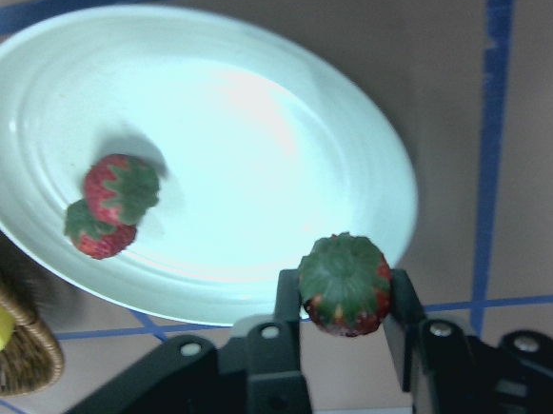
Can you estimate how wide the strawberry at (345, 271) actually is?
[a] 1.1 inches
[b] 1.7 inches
[a] 1.1 inches
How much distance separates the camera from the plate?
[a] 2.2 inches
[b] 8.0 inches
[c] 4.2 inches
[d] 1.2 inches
[b] 8.0 inches
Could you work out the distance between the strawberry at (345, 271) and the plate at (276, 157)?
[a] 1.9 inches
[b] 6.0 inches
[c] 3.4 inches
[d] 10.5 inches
[c] 3.4 inches
